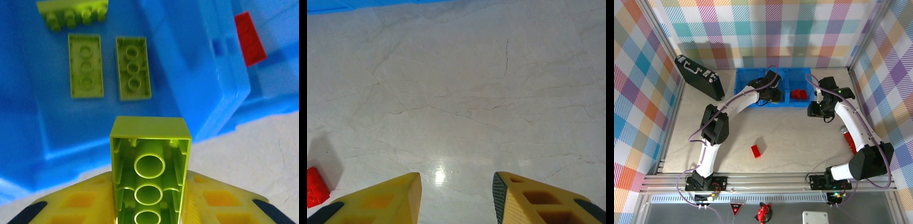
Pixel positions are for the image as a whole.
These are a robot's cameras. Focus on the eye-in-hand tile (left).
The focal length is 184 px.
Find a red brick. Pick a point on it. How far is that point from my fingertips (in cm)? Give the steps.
Where the fingertips would meet: pixel (148, 181), depth: about 9.3 cm
Red brick: pixel (250, 39), depth: about 22.7 cm
Ahead = object depth - fingertip depth = 22.7 - 9.3 = 13.4 cm
Right of the fingertips: about 12.8 cm
Down from the fingertips: about -12.7 cm
Straight-line distance = sqrt(ahead^2 + right^2 + down^2) = sqrt(13.4^2 + 12.8^2 + (-12.7)^2) = 22.5 cm
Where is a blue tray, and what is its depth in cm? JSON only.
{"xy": [196, 84], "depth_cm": 13.5}
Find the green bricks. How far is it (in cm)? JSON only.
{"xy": [85, 65], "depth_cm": 18.8}
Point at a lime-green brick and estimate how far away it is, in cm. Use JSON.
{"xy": [149, 173], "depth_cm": 7.8}
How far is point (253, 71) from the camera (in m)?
0.246
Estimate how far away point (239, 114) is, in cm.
18.0
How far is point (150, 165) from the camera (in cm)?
8.0
